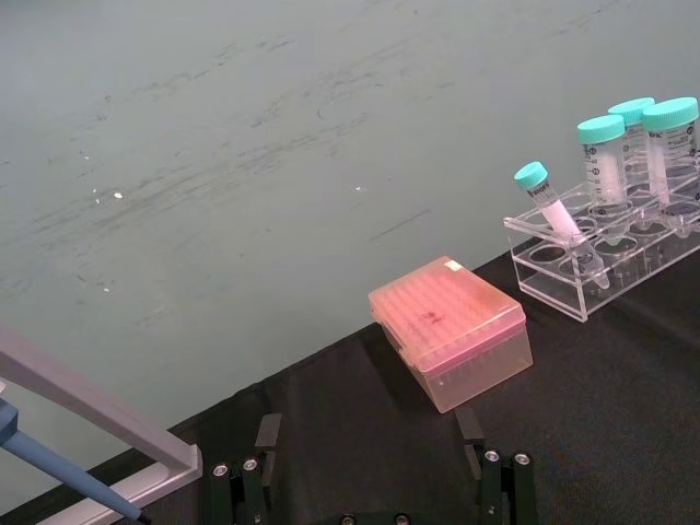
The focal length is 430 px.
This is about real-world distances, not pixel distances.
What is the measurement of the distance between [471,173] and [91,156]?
1.899ft

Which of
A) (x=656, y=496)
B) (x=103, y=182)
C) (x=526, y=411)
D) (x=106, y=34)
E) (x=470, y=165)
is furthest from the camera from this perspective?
(x=470, y=165)

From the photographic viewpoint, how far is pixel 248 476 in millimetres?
132

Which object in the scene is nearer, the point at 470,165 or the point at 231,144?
the point at 231,144

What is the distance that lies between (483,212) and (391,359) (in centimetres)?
47.2

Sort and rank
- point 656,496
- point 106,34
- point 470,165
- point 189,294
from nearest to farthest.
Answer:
point 656,496 → point 106,34 → point 189,294 → point 470,165

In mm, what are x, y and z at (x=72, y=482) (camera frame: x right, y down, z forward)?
(-142, 116, 217)

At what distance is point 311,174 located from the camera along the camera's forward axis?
25.97 inches

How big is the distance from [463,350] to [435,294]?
0.06m

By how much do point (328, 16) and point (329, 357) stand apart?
0.47 m

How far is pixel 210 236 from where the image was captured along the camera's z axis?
641mm

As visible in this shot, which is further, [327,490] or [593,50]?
[593,50]

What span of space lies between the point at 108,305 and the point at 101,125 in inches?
10.02

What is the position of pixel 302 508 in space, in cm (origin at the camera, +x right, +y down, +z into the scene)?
(-3.2, 16.3, 27.6)

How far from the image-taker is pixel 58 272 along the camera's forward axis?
1.950 feet

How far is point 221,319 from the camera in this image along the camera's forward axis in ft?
2.24

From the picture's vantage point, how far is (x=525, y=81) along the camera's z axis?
0.72 metres

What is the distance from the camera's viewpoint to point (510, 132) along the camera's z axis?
742 mm

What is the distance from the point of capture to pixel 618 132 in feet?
1.12

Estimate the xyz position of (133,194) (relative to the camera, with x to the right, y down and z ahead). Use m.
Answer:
(-0.302, -0.086, 0.595)

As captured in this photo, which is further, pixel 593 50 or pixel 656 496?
pixel 593 50

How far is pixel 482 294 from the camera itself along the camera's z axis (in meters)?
0.32

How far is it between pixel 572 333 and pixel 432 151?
0.45 m
